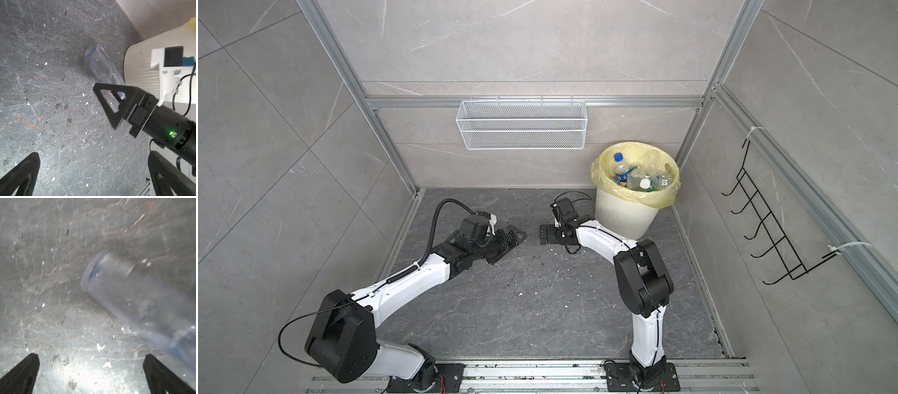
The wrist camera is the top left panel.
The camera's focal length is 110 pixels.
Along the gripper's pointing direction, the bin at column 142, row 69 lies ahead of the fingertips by 312 millimetres.
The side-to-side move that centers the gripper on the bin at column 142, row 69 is 167 millimetres to the right.
